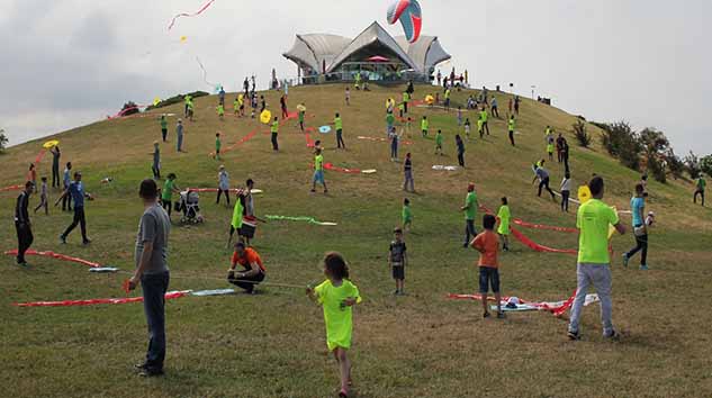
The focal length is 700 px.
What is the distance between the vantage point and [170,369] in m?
8.12

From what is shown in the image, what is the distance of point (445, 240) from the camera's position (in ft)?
76.7

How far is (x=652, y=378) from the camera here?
7.94m

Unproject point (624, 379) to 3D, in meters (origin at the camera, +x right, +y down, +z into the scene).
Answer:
(3.04, 2.04, 7.90)

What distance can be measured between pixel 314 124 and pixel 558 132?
2193 centimetres

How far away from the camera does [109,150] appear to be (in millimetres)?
41688

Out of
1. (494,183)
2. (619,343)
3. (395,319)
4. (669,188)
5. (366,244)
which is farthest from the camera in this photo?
(669,188)

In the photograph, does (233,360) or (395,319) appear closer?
(233,360)

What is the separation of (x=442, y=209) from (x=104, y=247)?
14.3m

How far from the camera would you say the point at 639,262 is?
19.0 m

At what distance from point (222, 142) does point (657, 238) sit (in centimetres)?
2414

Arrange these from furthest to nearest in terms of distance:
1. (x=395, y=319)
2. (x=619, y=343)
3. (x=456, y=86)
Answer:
(x=456, y=86)
(x=395, y=319)
(x=619, y=343)

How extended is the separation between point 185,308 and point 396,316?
356 centimetres

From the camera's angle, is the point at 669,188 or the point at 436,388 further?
the point at 669,188

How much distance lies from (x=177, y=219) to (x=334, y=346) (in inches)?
712

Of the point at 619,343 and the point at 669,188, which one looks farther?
the point at 669,188

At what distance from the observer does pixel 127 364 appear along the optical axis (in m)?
8.25

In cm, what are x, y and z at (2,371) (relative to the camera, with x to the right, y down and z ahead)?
(-396, 194, 783)

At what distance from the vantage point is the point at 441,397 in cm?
736

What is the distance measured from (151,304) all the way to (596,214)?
613 centimetres

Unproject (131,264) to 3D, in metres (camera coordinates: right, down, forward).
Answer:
(-5.52, 1.61, 17.12)

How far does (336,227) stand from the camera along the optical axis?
24.7 metres

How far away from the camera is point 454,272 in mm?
17156
